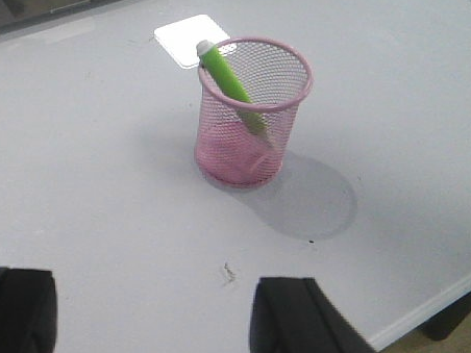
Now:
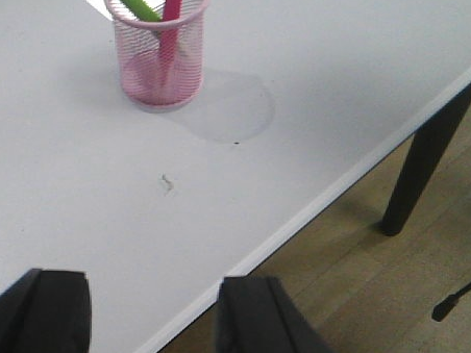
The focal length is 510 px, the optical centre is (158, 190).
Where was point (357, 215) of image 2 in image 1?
hidden
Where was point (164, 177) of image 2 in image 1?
[226, 265]
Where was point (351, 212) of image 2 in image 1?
hidden
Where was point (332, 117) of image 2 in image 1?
[421, 232]
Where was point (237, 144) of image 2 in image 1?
[311, 243]
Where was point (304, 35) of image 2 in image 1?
[397, 134]
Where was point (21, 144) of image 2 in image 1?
[82, 199]
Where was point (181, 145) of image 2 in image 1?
[250, 232]
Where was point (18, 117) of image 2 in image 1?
[83, 169]
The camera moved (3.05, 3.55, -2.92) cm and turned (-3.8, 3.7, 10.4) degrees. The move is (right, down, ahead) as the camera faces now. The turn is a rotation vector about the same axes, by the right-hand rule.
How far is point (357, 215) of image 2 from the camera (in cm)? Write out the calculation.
Match in image 1: hidden, so can't triangulate
Depth ≈ 124.1 cm
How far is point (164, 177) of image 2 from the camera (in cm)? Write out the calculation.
Match in image 1: (226, 265)
Lens distortion: small
Without the rotation = (226, 265) rotated by (3.8, -3.7, -10.4) degrees = (202, 220)
Disparity in y = 220 − 177 = 43 px
Pixels from centre = 220 − 190 = 30 px
Depth = (focal length × move down − pixels from centre × move ahead) / disparity = (510 × 3.55 − 30 × (-2.92)) / 43 = (1810.5 − (-87.6)) / 43 = 1898.1 / 43 = 44.1 cm
